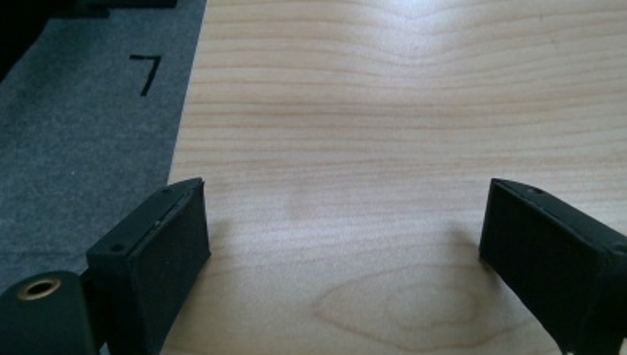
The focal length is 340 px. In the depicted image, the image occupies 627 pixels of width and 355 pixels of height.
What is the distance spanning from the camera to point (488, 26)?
0.148 m

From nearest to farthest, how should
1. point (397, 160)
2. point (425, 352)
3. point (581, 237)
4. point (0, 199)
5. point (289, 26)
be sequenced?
1. point (581, 237)
2. point (425, 352)
3. point (397, 160)
4. point (289, 26)
5. point (0, 199)

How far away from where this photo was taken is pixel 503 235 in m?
0.081

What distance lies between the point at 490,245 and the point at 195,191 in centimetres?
7.9

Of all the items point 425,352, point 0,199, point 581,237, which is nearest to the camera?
point 581,237

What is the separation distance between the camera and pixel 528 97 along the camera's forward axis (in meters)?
0.129

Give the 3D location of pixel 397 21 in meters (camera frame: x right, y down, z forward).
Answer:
(0.036, -0.068, 0.149)

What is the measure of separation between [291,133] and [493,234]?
0.231ft

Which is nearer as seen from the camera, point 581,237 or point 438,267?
point 581,237

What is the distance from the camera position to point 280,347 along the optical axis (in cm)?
8.9

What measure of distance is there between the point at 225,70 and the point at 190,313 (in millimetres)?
90

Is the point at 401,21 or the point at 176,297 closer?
the point at 176,297

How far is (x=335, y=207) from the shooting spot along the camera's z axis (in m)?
0.107

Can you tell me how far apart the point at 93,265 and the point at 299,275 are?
0.171 feet

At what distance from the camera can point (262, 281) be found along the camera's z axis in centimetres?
9.7

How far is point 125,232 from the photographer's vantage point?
0.067m

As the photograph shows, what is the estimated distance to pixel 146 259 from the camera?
6.5 cm

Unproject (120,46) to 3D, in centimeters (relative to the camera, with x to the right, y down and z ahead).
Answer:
(-58.6, -39.9, 103.7)

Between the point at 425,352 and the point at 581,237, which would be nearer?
the point at 581,237

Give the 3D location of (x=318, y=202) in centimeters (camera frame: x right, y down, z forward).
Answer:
(0.1, 0.8, 10.8)

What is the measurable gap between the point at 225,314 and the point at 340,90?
0.087 m

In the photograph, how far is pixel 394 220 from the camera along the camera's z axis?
0.105 m

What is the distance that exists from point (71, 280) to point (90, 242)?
82.8cm
